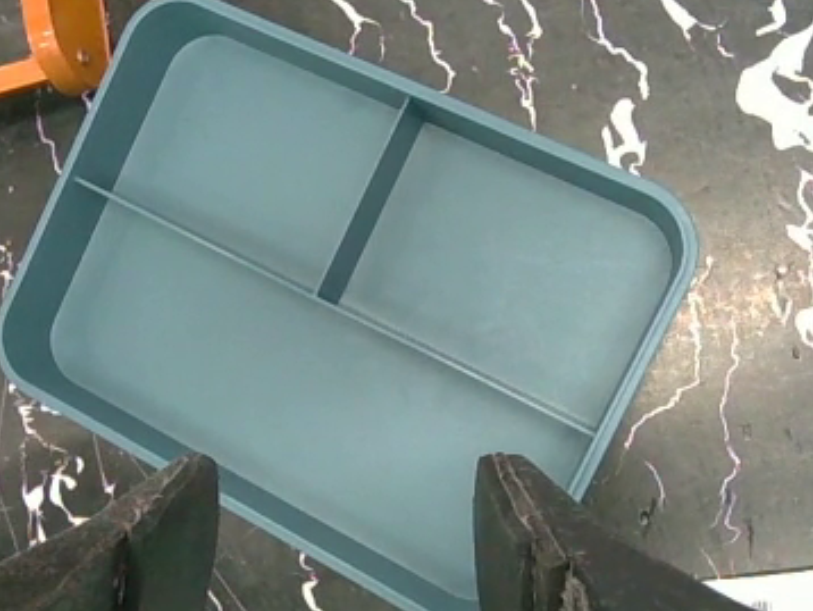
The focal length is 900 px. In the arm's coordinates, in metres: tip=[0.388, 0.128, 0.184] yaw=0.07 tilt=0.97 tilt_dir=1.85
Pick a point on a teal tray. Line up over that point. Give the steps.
Teal tray: at (307, 271)
Spot straight below the gripper: (492, 445)
Error right in the picture ≈ -0.068 m
Error up in the picture ≈ 0.063 m
Picture right, in the arm's axes = (cos(yaw), sin(yaw)) = (cos(0.07), sin(0.07)) = (0.998, 0.070)
Picture up, in the arm's axes = (-sin(yaw), cos(yaw)) = (-0.070, 0.998)
Move = error right * picture right + error up * picture up = -0.068 * (0.998, 0.070) + 0.063 * (-0.070, 0.998) = (-0.072, 0.058) m
New position = tip + move = (0.388, 0.128) + (-0.072, 0.058) = (0.316, 0.186) m
Distance to move = sqrt((-0.072)^2 + 0.058^2) = 0.092 m
Lined up to begin with (within 0.02 m)? 0.092 >= 0.02, so no
